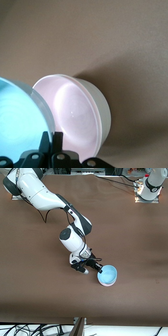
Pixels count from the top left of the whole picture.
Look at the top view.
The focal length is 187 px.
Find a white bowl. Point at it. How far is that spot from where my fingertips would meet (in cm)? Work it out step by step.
Where the fingertips would meet: at (53, 143), depth ≈ 16.4 cm
White bowl: at (103, 104), depth ≈ 23.0 cm
Ahead = object depth − fingertip depth = 23.0 − 16.4 = 6.6 cm
Right of the fingertips ≈ 5.6 cm
Down from the fingertips ≈ -2.4 cm
Distance = √(ahead² + right² + down²) = √(6.6² + 5.6² + (-2.4)²) = 9.0 cm
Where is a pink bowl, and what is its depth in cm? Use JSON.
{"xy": [77, 113], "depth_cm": 27.7}
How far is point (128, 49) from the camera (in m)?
0.229
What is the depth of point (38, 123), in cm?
18.8
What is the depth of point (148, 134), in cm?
22.1
